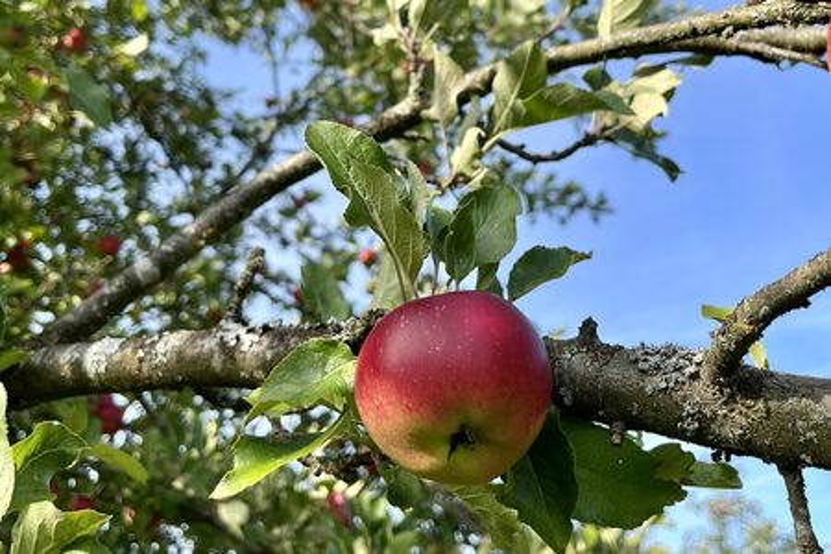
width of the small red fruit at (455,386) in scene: 0.07 m
